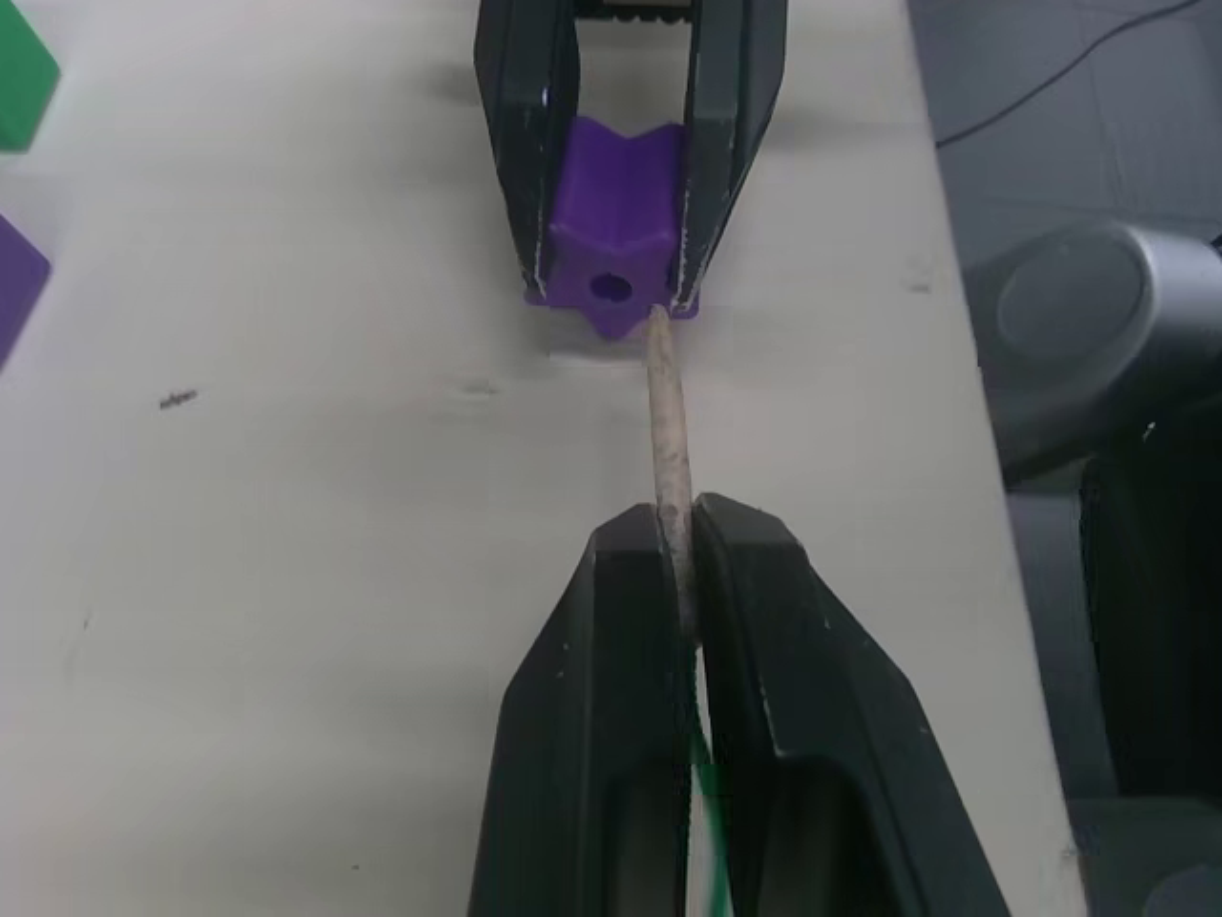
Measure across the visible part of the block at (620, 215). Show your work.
Actual size ≈ 3.4 cm
Opposite edges: (592, 325), (641, 134)
Size in the image = √((641 − 592)² + (325 − 134)²) = 197 px
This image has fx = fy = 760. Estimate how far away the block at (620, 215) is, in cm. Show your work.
Distance = focal length × actual size / size in the image = 760 × 3.4 / 197 = 13.1 cm
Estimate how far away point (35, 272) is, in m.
0.152
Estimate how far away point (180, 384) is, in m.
0.147
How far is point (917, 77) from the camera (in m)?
0.190
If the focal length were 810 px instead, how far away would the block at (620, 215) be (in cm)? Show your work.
Distance = focal length × actual size / size in the image = 810 × 3.4 / 197 = 14.0 cm
